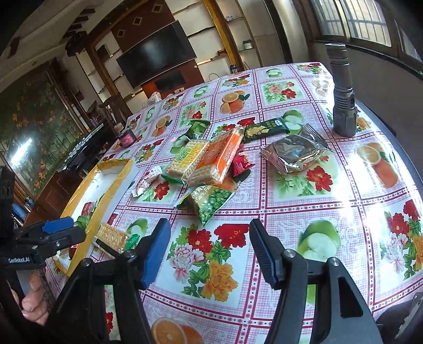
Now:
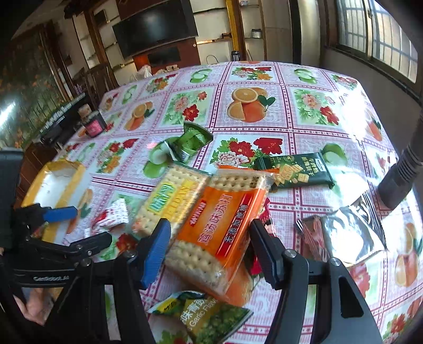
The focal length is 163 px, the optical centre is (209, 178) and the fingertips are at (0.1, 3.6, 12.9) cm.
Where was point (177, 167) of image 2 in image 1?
[192, 140]
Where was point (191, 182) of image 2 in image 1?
[200, 144]
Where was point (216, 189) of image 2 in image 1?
[212, 142]
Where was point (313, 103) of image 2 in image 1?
[276, 89]
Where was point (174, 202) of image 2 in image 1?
[190, 154]
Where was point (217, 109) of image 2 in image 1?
[213, 110]
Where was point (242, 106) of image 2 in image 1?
[229, 104]
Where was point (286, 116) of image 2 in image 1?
[257, 103]
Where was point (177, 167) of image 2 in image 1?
[192, 141]
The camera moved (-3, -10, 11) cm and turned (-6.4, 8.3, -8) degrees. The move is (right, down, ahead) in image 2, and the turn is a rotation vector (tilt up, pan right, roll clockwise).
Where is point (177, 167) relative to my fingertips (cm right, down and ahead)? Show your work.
Same point in image 1: (192, 140)
Lens distortion: small
Without the rotation = (192, 140) rotated by (6.4, -8.3, 8) degrees = (174, 115)
Disparity in y = 115 - 167 = -52 px
Pixels from centre = 115 - 178 = -63 px
Depth = (focal length * move down - pixels from centre * move ahead) / disparity = (163 * (-10) - (-63) * 11) / (-52) = (-1630 - (-693)) / (-52) = -937 / (-52) = 18.0 cm
Right of the camera = (x - centre x) * depth / focal length = (177 - 209) * 18.0 / 163 = -3.5 cm
Down from the camera = (y - centre y) * depth / focal length = (167 - 178) * 18.0 / 163 = -1.2 cm
Offset = (right, down, depth) - fingertips = (-3.5, -1.2, 18.0) - (0.1, 3.6, 12.9) = (-3.6, -4.8, 5.1) cm
Between the fingers? no
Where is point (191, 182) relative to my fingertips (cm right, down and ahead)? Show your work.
Same point in image 1: (200, 144)
Lens distortion: small
Without the rotation = (200, 144) rotated by (6.4, -8.3, 8) degrees = (182, 121)
Disparity in y = 121 - 182 = -61 px
Pixels from centre = 121 - 178 = -57 px
Depth = (focal length * move down - pixels from centre * move ahead) / disparity = (163 * (-10) - (-57) * 11) / (-61) = (-1630 - (-627)) / (-61) = -1003 / (-61) = 16.4 cm
Right of the camera = (x - centre x) * depth / focal length = (191 - 209) * 16.4 / 163 = -1.8 cm
Down from the camera = (y - centre y) * depth / focal length = (182 - 178) * 16.4 / 163 = 0.4 cm
Offset = (right, down, depth) - fingertips = (-1.8, 0.4, 16.4) - (0.1, 3.6, 12.9) = (-1.9, -3.2, 3.5) cm
Between the fingers? no
